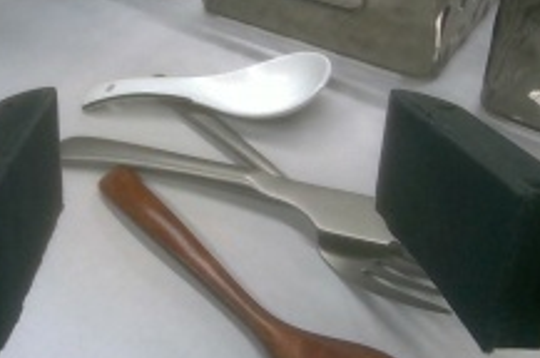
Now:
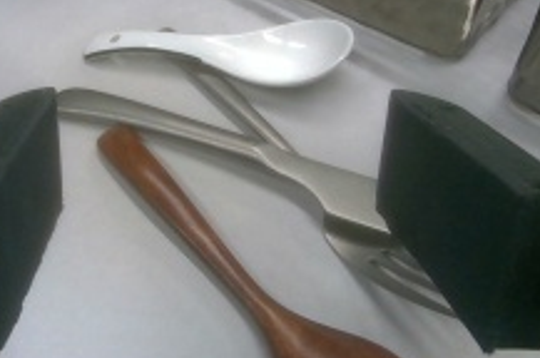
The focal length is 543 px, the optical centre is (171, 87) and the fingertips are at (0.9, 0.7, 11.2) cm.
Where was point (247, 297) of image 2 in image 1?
[249, 316]
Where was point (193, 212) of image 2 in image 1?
[193, 241]
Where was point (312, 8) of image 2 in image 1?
[292, 44]
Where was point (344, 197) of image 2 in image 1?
[335, 214]
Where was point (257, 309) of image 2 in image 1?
[258, 327]
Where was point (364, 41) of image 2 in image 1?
[344, 69]
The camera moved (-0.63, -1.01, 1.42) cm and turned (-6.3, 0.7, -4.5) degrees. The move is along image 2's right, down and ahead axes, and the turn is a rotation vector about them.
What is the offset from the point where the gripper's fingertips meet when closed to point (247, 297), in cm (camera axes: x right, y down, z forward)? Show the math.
In image 1: (249, 316)
Lens distortion: small
With the camera's turn undone = (249, 316) rotated by (6.3, -0.7, 4.5) degrees = (224, 253)
Shift in y = 253 - 297 = -44 px
Pixels from centre = 253 - 87 = 166 px
Depth = (focal length * move down - pixels from centre * move ahead) / shift = (543 * (-1.01) - 166 * 1.42) / (-44) = (-548.43 - 235.72) / (-44) = -784.15 / (-44) = 17.8 cm
Right of the camera = (x - centre x) * depth / focal length = (247 - 171) * 17.8 / 543 = 2.5 cm
Down from the camera = (y - centre y) * depth / focal length = (297 - 87) * 17.8 / 543 = 6.9 cm
From the fingertips = (right, down, depth) - fingertips = (2.5, 6.9, 17.8) - (0.9, 0.7, 11.2) = (1.6, 6.2, 6.6) cm
Between the fingers? no
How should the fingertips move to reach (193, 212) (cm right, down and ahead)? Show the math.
In image 1: (193, 241)
Lens distortion: small
With the camera's turn undone = (193, 241) rotated by (6.3, -0.7, 4.5) degrees = (176, 179)
Shift in y = 179 - 212 = -33 px
Pixels from centre = 179 - 87 = 92 px
Depth = (focal length * move down - pixels from centre * move ahead) / shift = (543 * (-1.01) - 92 * 1.42) / (-33) = (-548.43 - 130.64) / (-33) = -679.07 / (-33) = 20.6 cm
Right of the camera = (x - centre x) * depth / focal length = (193 - 171) * 20.6 / 543 = 0.8 cm
Down from the camera = (y - centre y) * depth / focal length = (212 - 87) * 20.6 / 543 = 4.7 cm
From the fingertips = (right, down, depth) - fingertips = (0.8, 4.7, 20.6) - (0.9, 0.7, 11.2) = (-0.1, 4.0, 9.4) cm
Between the fingers? no
